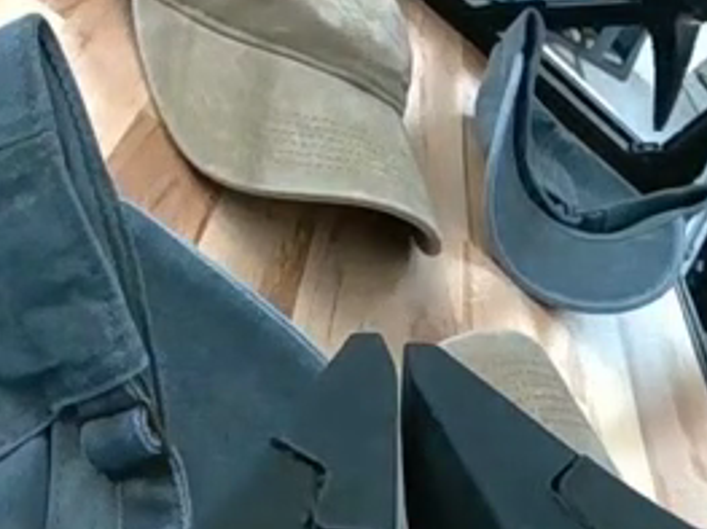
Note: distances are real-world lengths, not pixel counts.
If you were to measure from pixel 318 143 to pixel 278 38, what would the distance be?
0.062 m

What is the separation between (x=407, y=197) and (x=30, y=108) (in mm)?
211

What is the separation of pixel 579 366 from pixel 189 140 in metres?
0.242

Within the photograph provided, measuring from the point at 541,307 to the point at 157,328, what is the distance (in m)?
0.293

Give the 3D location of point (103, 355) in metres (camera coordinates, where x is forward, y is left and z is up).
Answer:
(0.196, 0.056, -0.020)

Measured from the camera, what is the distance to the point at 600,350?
49.3cm

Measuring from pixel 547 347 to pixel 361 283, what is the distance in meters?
0.132

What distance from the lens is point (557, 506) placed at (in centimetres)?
6.7

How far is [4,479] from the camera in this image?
0.193m

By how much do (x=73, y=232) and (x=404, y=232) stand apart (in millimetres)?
237

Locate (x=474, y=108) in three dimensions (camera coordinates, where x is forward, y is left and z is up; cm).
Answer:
(60.9, -8.5, 11.0)

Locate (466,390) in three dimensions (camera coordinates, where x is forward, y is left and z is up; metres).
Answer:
(0.090, -0.012, -0.013)

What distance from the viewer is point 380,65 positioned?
0.416 m

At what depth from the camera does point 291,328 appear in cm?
24.6

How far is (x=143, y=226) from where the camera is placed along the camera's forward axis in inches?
8.91

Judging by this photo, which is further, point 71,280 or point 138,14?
point 138,14

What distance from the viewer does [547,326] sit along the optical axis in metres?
0.464

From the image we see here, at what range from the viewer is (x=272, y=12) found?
41.0 cm

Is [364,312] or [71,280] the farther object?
[364,312]

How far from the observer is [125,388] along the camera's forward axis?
195mm

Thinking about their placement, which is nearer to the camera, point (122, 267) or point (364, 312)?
point (122, 267)
